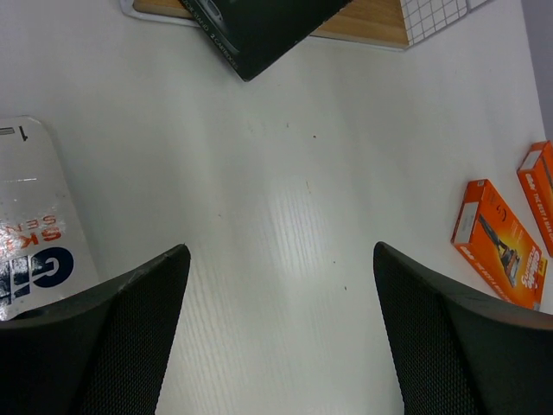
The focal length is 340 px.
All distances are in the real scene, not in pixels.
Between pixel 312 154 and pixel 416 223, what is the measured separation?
0.509 ft

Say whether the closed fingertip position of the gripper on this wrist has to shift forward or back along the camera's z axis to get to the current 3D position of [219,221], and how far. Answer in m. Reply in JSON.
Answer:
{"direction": "forward", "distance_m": 0.092}

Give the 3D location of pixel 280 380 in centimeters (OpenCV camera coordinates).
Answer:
(-0.1, 13.1, 25.6)

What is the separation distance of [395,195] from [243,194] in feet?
0.588

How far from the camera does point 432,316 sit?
0.295 feet

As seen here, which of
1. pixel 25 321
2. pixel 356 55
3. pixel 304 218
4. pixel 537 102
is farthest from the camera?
pixel 537 102

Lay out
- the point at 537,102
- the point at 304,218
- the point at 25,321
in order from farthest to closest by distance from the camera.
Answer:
the point at 537,102
the point at 304,218
the point at 25,321

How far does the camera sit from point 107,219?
0.201 meters

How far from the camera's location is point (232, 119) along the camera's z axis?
25.4 cm

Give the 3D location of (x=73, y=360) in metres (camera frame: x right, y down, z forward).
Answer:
(-0.042, 0.031, 0.068)

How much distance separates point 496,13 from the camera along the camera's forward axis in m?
0.548

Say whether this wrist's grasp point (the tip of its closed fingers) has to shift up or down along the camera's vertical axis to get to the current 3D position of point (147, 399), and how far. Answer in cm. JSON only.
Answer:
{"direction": "down", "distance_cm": 4.1}

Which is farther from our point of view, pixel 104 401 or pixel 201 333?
pixel 201 333

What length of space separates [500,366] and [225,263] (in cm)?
19.6

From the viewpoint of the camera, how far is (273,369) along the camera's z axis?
0.254 meters

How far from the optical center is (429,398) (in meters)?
0.092

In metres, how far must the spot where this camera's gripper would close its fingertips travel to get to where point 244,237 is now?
0.105

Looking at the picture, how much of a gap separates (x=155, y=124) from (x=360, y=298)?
228 mm

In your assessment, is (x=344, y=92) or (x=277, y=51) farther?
(x=344, y=92)

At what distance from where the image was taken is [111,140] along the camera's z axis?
0.676 feet

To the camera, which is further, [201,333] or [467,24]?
[467,24]

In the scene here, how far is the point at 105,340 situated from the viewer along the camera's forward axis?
0.080m

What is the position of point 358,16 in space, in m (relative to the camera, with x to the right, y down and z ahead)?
(0.075, -0.189, 0.330)

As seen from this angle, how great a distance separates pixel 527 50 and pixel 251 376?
28.46 inches

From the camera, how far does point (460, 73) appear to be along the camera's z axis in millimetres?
461

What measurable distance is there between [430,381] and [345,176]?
0.238 metres

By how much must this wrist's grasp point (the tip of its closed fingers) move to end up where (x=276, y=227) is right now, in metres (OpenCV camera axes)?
(-0.002, -0.004, 0.119)
